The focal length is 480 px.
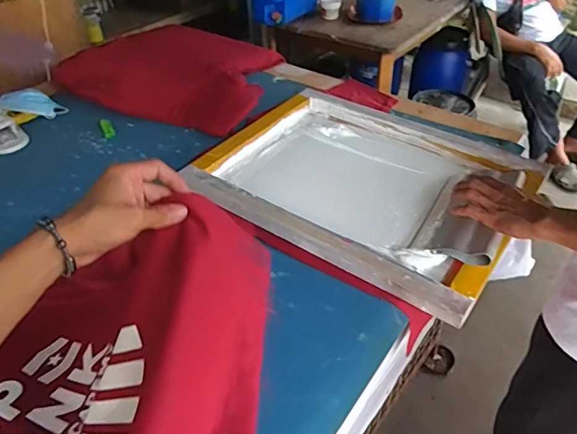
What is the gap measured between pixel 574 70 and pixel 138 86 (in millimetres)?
2075

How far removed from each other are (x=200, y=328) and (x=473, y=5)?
241.4cm

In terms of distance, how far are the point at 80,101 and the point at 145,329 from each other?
0.916 m

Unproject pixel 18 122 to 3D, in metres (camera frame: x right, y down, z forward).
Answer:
(-0.653, -0.227, 1.168)

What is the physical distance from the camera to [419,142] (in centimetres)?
107.5

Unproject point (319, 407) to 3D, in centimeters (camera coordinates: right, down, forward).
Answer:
(4.0, 24.5, 62.0)

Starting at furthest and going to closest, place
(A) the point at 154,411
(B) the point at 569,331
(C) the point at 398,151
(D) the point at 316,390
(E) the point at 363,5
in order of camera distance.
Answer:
1. (E) the point at 363,5
2. (C) the point at 398,151
3. (B) the point at 569,331
4. (D) the point at 316,390
5. (A) the point at 154,411

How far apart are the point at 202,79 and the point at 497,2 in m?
1.689

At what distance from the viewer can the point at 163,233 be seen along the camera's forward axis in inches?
18.70

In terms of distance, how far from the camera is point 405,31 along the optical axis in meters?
2.022

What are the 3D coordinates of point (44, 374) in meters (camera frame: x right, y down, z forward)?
(-0.333, 0.214, 0.659)

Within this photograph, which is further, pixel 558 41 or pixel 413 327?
pixel 558 41

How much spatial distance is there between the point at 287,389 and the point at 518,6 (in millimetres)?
2283

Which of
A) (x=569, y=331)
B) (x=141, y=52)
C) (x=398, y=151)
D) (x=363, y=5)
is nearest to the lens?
(x=569, y=331)

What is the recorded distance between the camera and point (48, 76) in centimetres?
136.5

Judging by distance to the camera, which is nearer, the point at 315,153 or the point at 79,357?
the point at 79,357

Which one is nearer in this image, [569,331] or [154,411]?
[154,411]

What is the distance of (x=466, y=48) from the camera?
2475 millimetres

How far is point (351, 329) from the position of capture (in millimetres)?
727

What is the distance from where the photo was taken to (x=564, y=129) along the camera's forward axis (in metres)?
2.564

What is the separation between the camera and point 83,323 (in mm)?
729

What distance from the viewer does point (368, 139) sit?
1107 millimetres

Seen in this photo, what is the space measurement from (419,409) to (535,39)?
5.913 ft
